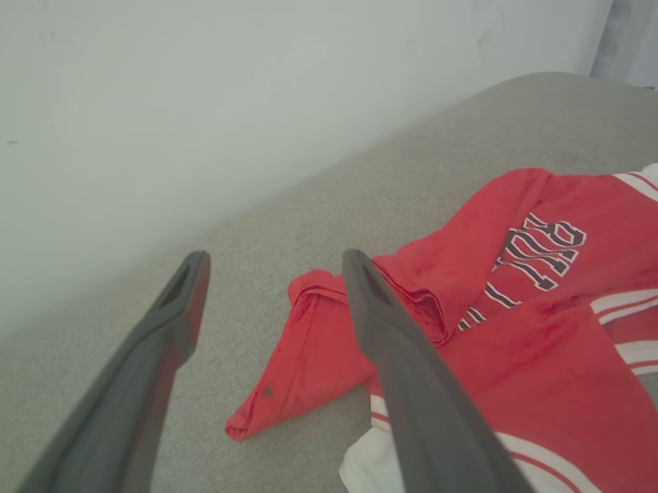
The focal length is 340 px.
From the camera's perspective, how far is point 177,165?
1.677 feet

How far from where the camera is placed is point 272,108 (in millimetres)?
551

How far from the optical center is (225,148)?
1.777 ft

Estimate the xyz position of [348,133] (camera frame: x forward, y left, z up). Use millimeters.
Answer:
(668, -38, 224)

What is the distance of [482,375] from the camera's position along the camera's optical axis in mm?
244

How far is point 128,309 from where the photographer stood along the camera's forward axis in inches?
13.83

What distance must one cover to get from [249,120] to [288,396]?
17.78 inches

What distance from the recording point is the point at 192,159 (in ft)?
1.71

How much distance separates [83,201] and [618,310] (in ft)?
2.04

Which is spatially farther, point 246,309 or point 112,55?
point 112,55

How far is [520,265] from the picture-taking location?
0.30 m

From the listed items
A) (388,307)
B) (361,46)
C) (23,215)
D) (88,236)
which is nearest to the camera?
(388,307)

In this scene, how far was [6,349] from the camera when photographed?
0.34m

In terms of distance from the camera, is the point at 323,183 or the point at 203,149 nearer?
the point at 323,183

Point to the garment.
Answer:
[539, 329]

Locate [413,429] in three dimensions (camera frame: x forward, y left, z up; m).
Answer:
(0.065, -0.016, -0.034)

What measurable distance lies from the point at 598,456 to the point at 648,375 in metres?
0.09
